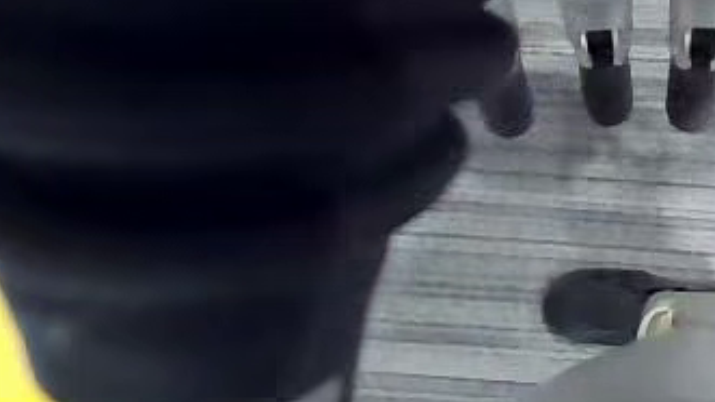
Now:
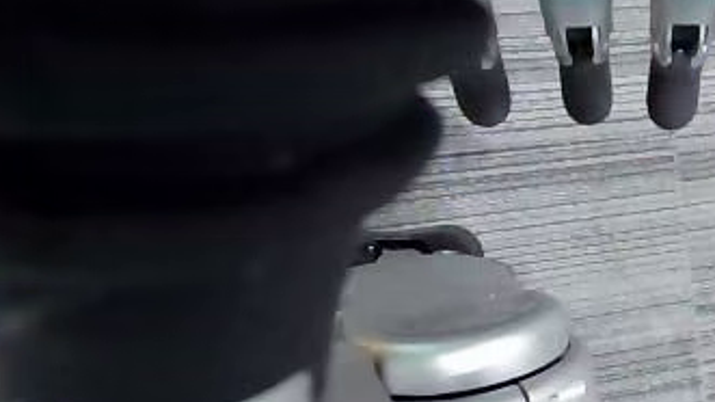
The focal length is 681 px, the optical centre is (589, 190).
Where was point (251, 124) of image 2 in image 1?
on the gripper
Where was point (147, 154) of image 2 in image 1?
on the gripper
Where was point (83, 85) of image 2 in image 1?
on the gripper
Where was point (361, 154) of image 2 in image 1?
on the gripper
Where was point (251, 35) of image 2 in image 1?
on the gripper
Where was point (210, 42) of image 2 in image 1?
on the gripper
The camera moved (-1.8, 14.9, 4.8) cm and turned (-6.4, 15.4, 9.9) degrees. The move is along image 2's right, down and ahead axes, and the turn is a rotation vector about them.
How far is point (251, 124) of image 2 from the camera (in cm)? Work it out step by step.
Match in image 1: it moves with the camera, so can't triangulate
Depth ≈ 5.4 cm
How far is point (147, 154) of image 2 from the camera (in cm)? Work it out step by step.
Match in image 1: it moves with the camera, so can't triangulate
Depth ≈ 5.2 cm
